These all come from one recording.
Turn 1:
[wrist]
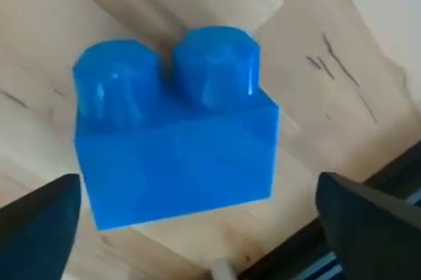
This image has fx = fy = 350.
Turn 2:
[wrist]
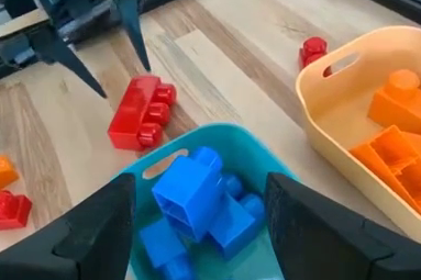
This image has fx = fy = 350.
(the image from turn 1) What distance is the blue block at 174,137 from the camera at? I'd estimate 10.6 cm.
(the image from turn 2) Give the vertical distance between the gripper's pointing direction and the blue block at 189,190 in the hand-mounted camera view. It's 8.0 cm down.
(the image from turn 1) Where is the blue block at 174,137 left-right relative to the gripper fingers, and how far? Around 0.9 cm to the left.
